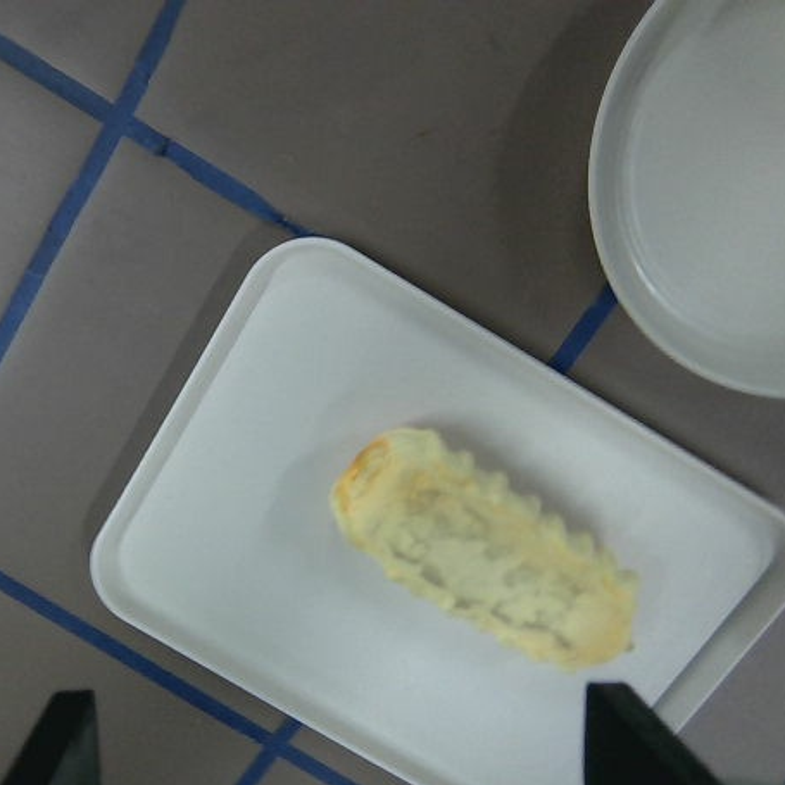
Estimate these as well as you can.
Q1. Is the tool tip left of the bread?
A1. Yes.

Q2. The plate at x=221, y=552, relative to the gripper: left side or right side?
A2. left

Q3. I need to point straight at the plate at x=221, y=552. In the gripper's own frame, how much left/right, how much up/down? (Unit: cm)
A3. 4.1 left, then 4.3 down

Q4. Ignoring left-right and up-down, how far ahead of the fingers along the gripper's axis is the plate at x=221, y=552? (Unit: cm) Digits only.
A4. 25.4

